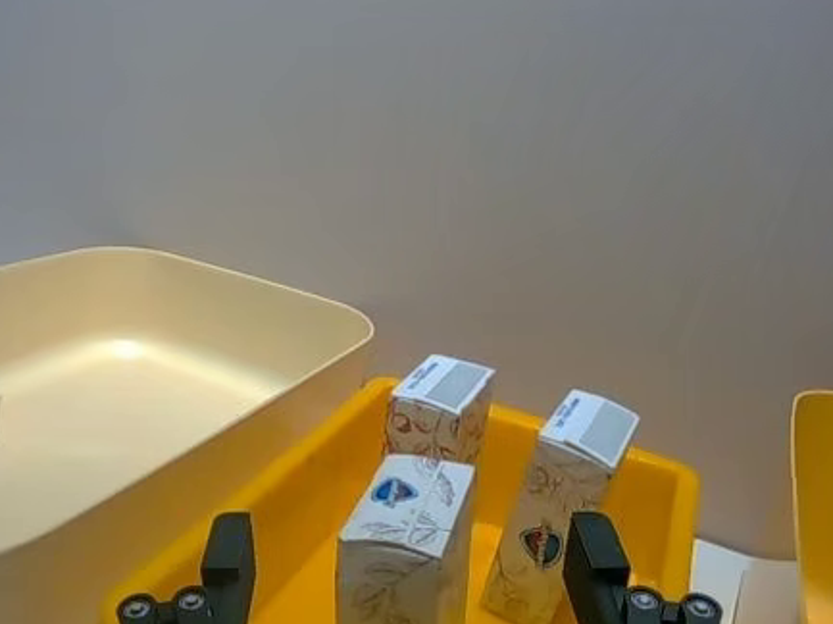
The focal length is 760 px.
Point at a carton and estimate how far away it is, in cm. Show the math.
Position in the image: (585, 434)
Edges: (508, 618), (601, 398)
Apparent size = sqrt((601 - 508)^2 + (618 - 398)^2) = 239 px
True size ≈ 11.2 cm
Distance = focal length * true size / apparent size = 760 * 11.2 / 239 = 35.6 cm
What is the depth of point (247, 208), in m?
0.537
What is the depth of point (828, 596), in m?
0.400
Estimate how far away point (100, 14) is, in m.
0.539
